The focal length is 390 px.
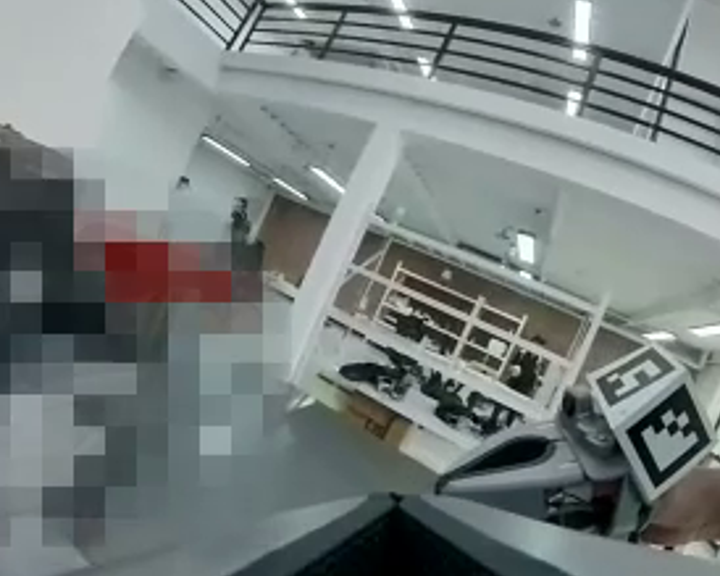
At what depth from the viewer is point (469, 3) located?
524.6 centimetres

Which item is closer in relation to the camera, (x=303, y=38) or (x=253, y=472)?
(x=253, y=472)

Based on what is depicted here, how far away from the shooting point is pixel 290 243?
7823 millimetres

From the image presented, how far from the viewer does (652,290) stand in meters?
4.497

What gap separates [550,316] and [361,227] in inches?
204.61

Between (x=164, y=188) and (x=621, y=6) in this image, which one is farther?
(x=164, y=188)

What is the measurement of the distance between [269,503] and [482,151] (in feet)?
8.889

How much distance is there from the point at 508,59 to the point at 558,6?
2.215 m

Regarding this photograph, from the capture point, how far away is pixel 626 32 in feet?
13.406

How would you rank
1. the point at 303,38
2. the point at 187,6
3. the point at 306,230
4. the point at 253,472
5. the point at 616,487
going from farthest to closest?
1. the point at 306,230
2. the point at 303,38
3. the point at 187,6
4. the point at 253,472
5. the point at 616,487

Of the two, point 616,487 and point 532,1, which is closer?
point 616,487

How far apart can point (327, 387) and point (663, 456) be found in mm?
3330

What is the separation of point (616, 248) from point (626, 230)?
0.588 metres

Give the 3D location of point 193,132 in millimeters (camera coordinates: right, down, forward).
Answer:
(-2465, -2282, 5522)

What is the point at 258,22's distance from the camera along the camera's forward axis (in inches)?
171.30

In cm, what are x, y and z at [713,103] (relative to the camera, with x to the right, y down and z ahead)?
(285.1, -157.0, 240.0)

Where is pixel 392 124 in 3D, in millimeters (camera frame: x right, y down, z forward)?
(258, -1359, 3184)

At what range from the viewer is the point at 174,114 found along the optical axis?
5121mm

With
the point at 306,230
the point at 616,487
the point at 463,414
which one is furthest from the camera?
the point at 306,230

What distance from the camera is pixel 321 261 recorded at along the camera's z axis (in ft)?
10.738

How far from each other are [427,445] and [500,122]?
107.43 inches

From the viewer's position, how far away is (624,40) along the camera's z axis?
13.887 ft

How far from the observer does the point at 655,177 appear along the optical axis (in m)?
2.311
